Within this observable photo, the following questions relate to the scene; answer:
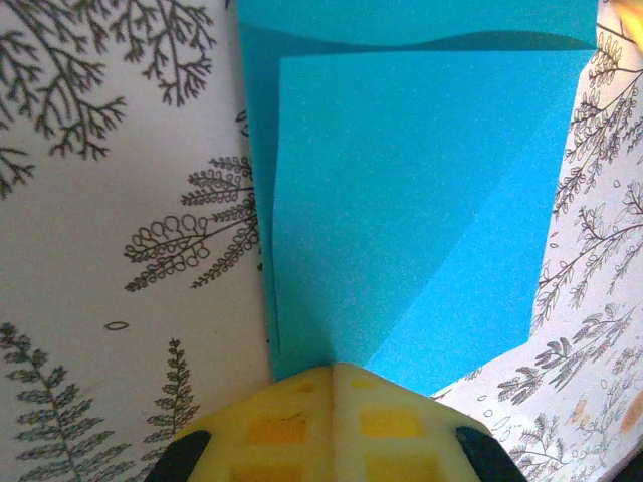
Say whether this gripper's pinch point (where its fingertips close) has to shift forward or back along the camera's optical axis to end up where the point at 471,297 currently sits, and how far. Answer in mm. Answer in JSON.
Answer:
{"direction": "forward", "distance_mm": 18}

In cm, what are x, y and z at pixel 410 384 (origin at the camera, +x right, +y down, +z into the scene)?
(2.4, 4.0, 11.1)

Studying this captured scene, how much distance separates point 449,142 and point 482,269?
0.042m

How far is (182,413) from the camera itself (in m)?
0.075

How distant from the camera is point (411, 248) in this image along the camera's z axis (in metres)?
0.091

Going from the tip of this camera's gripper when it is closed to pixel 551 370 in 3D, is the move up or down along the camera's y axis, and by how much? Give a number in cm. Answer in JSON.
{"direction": "down", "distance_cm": 2.0}

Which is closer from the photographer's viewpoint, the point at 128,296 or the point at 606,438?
the point at 128,296

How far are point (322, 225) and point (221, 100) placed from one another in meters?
0.029

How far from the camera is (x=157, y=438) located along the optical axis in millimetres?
74

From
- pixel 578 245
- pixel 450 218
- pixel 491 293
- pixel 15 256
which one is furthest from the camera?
pixel 578 245

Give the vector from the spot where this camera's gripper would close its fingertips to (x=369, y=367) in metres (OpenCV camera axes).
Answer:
(0.009, -0.003, 0.005)

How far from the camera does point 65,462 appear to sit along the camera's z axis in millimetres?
66

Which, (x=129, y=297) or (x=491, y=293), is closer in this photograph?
(x=129, y=297)

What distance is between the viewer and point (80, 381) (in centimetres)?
6.3

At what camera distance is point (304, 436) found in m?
0.062

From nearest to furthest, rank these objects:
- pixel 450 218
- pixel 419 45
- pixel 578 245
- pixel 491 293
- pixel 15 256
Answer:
pixel 15 256, pixel 419 45, pixel 450 218, pixel 491 293, pixel 578 245

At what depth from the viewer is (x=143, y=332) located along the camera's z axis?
6.6cm

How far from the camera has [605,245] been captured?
0.499 ft

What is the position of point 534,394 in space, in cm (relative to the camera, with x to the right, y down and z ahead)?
(8.8, 6.4, 16.3)

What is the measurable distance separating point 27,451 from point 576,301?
17.5 centimetres

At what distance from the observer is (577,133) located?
116 millimetres

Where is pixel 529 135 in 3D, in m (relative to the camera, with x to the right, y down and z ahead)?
(0.053, -0.028, 0.101)

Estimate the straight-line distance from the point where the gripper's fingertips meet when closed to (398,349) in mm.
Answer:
20

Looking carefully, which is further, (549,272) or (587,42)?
(549,272)

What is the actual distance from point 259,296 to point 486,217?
0.064m

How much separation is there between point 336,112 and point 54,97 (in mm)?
42

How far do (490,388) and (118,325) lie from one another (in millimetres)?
127
